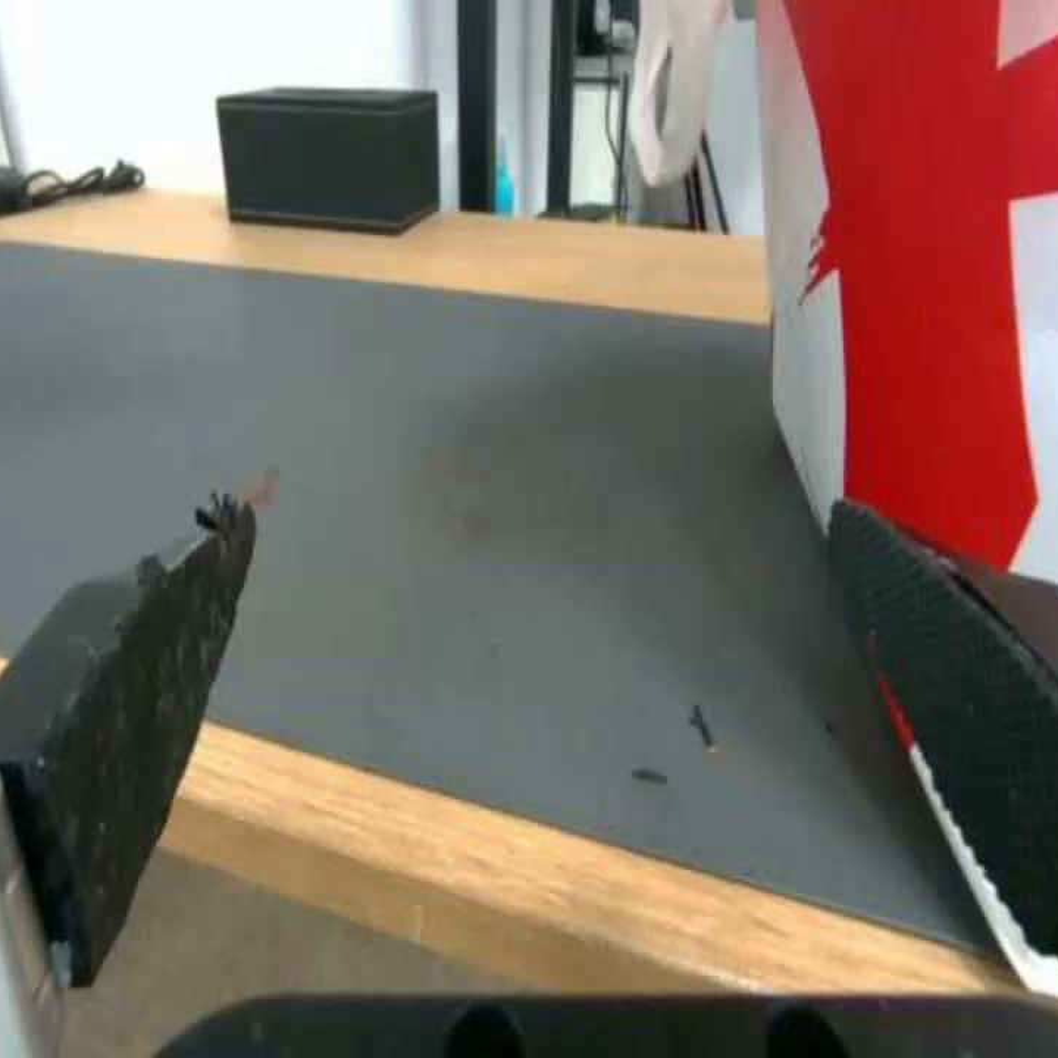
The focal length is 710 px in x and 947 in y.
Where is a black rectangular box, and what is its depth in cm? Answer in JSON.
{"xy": [312, 156], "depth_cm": 71.8}
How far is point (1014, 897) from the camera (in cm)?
8.5
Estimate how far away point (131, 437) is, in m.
0.394
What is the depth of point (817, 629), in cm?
27.4
